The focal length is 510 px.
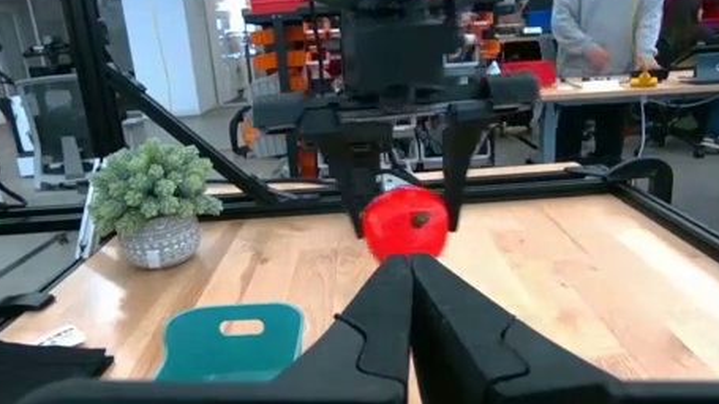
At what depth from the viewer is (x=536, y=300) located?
47.8 centimetres

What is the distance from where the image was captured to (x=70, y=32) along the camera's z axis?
2.162 ft

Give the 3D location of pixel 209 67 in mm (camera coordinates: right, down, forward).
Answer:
(-1501, -1351, 5036)

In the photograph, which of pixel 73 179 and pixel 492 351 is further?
pixel 73 179

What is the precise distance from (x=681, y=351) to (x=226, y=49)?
16.820 ft

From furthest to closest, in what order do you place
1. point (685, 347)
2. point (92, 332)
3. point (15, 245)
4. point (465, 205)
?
point (15, 245), point (465, 205), point (92, 332), point (685, 347)

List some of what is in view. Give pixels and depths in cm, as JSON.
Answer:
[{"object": "person", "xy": [609, 19], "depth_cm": 232.6}]

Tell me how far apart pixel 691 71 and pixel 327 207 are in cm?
244.7

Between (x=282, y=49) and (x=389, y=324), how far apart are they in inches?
102.47

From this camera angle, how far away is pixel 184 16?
4.89 m

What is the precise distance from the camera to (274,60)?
2.63m

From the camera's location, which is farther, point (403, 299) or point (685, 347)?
point (685, 347)

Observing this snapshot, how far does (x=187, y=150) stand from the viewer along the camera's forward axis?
61.0 cm

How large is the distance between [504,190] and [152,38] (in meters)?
5.02

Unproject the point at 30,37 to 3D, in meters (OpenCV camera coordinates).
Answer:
(-3.055, -1.534, 4.628)

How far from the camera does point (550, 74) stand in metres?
2.39

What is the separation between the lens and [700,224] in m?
0.57

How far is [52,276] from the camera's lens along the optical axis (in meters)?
0.60
